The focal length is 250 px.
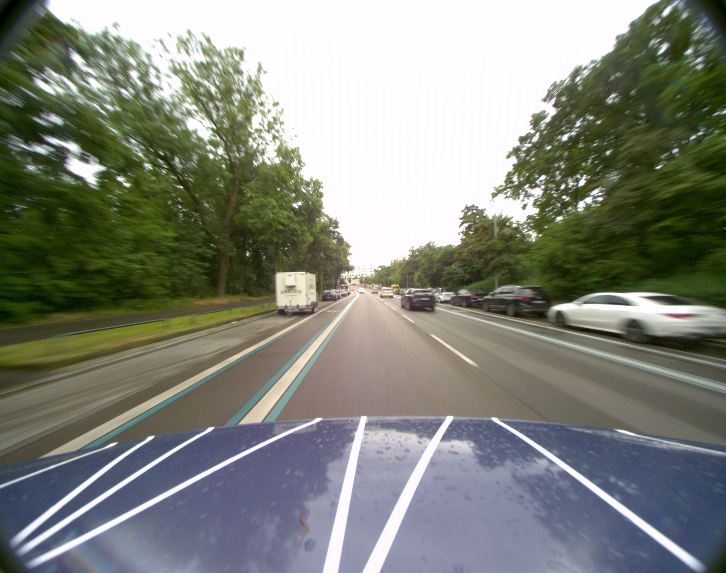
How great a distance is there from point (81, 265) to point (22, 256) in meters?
1.65

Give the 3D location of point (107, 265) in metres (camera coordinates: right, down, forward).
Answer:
(-11.71, -1.11, 11.62)

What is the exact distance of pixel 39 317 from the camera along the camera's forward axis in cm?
988

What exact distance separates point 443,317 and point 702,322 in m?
8.28

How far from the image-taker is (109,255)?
38.1 feet

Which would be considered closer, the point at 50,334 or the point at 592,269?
the point at 50,334

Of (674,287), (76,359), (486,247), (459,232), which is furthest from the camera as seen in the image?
(459,232)

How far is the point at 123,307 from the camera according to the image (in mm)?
12887

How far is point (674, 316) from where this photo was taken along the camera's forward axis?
21.0 ft

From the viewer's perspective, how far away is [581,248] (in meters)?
12.9

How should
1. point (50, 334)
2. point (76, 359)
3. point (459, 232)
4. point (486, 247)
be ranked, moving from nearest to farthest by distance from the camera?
point (76, 359)
point (50, 334)
point (486, 247)
point (459, 232)

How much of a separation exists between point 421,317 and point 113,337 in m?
12.0

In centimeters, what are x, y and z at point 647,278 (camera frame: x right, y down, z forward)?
(1438, -56, 1296)

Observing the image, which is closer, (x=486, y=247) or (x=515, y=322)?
(x=515, y=322)

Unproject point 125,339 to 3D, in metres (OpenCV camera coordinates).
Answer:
(-6.94, 1.46, 7.40)

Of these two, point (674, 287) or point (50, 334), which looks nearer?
point (50, 334)

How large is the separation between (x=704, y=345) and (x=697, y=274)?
21.4 feet

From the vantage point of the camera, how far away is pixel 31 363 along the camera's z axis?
5.16m

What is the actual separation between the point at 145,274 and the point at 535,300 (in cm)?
2074

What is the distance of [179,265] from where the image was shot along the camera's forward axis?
58.2 ft

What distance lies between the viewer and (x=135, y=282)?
12629 mm

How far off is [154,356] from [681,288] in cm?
1818

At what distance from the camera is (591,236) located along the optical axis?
13.3 metres
